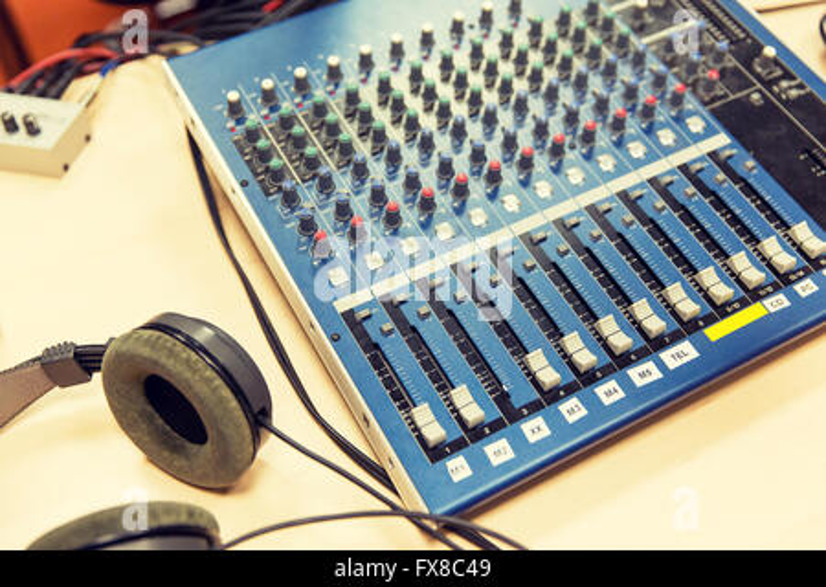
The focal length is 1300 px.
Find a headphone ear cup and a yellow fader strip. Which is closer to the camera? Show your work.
Headphone ear cup: pixel (134, 527), depth ~ 68.4 cm
Yellow fader strip: pixel (735, 321), depth ~ 85.0 cm
Comparison: 68.4 < 85.0
Closer to the camera: headphone ear cup
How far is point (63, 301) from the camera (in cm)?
89.1
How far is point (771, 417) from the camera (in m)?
0.855
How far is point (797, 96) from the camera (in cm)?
94.9
